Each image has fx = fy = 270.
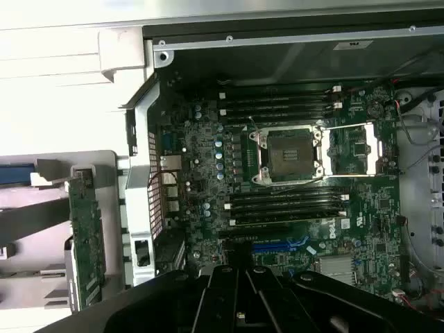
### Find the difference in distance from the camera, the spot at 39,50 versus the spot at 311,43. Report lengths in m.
About 0.136 metres further away.

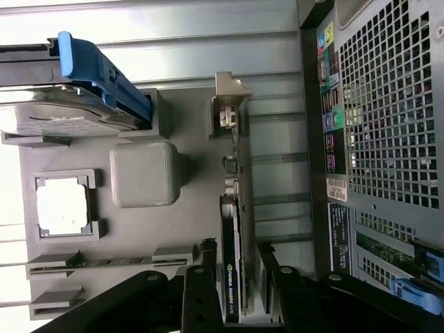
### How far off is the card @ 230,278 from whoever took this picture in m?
0.189 metres or so.

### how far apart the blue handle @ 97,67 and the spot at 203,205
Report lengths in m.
I get 0.171 metres.

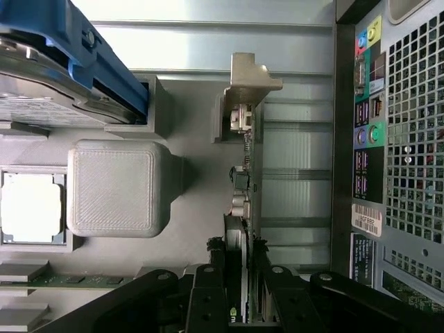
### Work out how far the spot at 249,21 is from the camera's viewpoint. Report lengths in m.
Its depth is about 0.221 metres.

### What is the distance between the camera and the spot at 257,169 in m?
0.223 metres or so.

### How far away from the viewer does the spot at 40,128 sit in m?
0.202 metres.

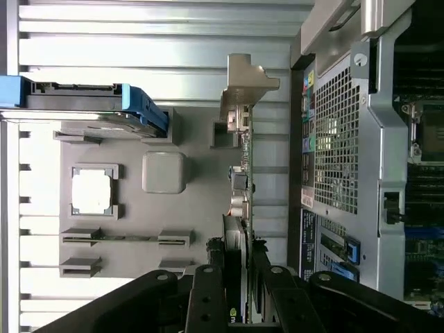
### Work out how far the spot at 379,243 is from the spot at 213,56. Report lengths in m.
Roughly 0.266 metres in a straight line.

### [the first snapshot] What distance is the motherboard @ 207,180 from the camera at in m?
Estimated at 0.351 metres.

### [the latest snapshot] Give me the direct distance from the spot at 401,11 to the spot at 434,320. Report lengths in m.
That's roughly 0.174 metres.

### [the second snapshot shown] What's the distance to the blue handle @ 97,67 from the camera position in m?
Roughly 0.111 metres from the viewpoint.

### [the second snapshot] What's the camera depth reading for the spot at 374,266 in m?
0.216 metres, roughly.

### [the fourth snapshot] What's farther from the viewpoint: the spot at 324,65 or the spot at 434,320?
The spot at 324,65.

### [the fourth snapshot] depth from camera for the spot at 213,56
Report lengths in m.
Roughly 0.329 metres from the viewpoint.

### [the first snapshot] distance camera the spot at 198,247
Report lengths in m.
Looks like 0.354 metres.

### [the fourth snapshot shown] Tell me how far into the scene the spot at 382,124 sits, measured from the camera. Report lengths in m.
The depth is 0.165 metres.

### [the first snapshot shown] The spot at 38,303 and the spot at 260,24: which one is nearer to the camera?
The spot at 260,24.

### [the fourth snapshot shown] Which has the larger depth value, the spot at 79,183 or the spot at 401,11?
The more distant is the spot at 79,183.

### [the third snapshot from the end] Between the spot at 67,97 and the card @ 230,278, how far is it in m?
Straight line: 0.148 metres.

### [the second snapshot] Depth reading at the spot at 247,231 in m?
I'd estimate 0.264 metres.

